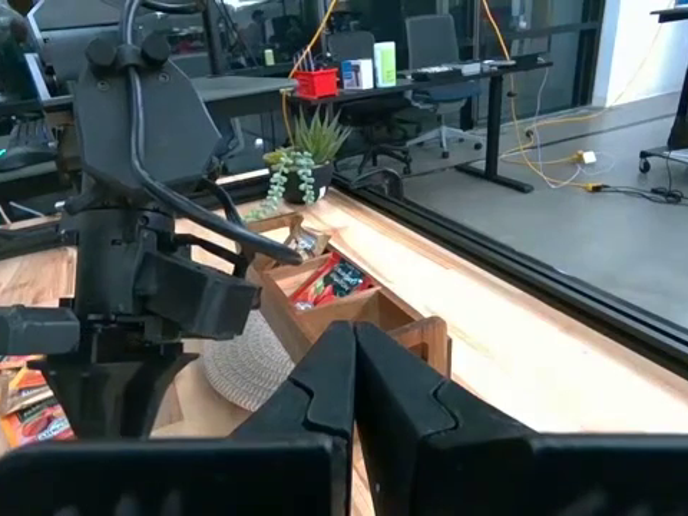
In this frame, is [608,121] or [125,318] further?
[608,121]

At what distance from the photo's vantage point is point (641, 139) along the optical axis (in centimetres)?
396.8

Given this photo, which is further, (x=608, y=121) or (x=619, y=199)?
(x=608, y=121)

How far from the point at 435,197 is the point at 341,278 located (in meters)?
2.955

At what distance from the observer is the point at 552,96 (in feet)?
16.811

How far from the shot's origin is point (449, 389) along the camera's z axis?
0.071 meters

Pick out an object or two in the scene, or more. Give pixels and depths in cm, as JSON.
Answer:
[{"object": "wooden tray", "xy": [357, 300], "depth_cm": 35.0}]

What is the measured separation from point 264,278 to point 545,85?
5443mm

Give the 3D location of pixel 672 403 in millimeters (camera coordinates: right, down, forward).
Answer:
(211, 94, 308)

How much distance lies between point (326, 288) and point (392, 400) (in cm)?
32.0

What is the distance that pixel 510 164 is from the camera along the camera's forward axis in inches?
146.69

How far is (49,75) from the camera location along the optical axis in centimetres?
25.5

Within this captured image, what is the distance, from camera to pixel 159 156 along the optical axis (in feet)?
0.675

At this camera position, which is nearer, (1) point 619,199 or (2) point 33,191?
(2) point 33,191

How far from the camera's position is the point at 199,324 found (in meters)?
0.239

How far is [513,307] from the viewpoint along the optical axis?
0.421 meters

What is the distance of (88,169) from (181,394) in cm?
20.9

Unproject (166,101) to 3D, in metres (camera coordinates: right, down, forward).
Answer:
(-0.083, -0.074, 0.212)
